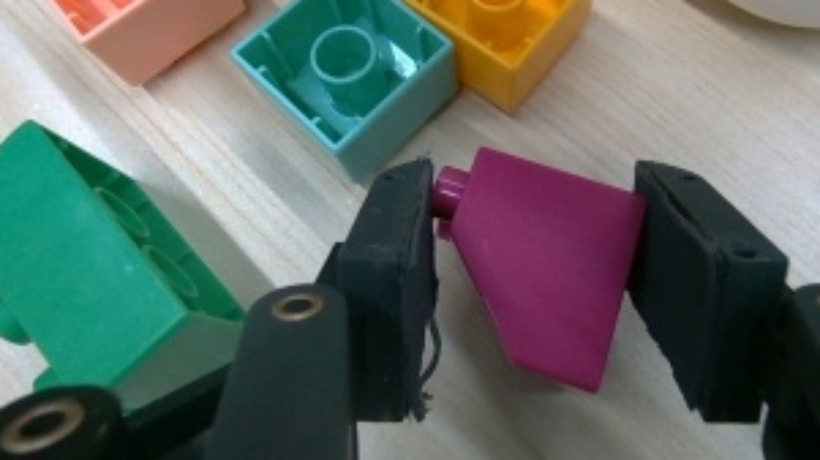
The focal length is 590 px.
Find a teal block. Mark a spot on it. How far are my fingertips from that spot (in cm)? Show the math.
Where the fingertips would meet: pixel (528, 202), depth ≈ 11.2 cm
Teal block: pixel (347, 58), depth ≈ 12.6 cm
Forward = object depth − fingertip depth = 12.6 − 11.2 = 1.4 cm
Right of the fingertips ≈ -3.7 cm
Down from the fingertips ≈ -3.0 cm
Straight-line distance = √(forward² + right² + down²) = √(1.4² + (-3.7)² + (-3.0)²) = 5.0 cm
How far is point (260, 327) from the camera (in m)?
0.06
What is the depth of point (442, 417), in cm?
11.3
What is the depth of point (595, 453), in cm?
11.0
